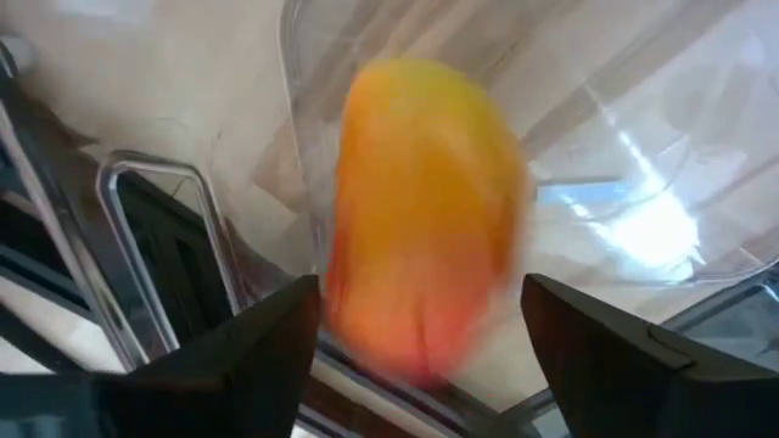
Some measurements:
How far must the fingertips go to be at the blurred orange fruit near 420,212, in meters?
0.022 metres

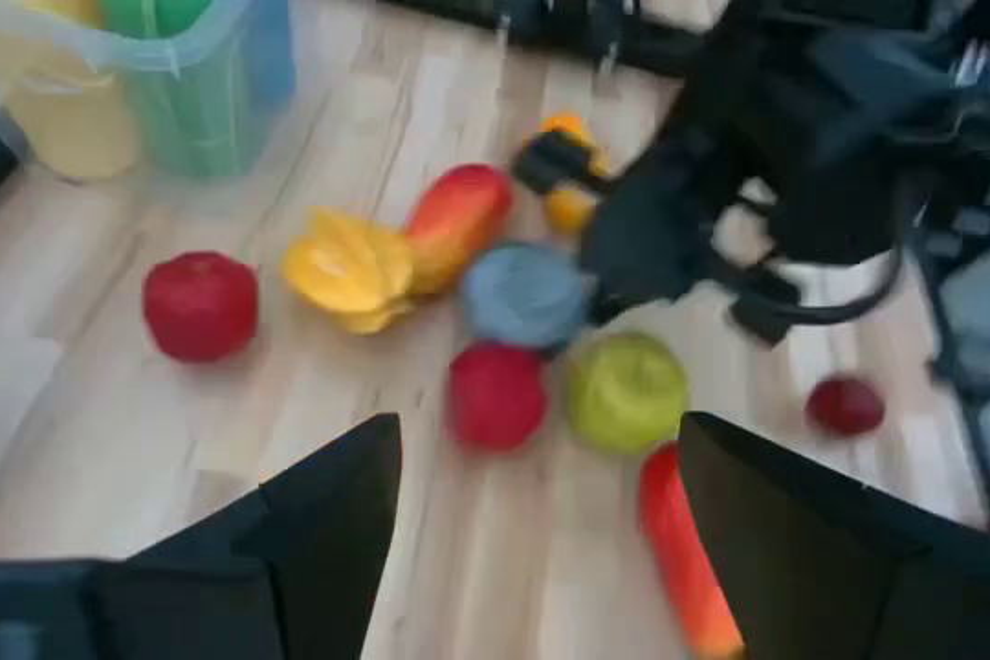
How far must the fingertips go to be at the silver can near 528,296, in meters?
0.256 metres

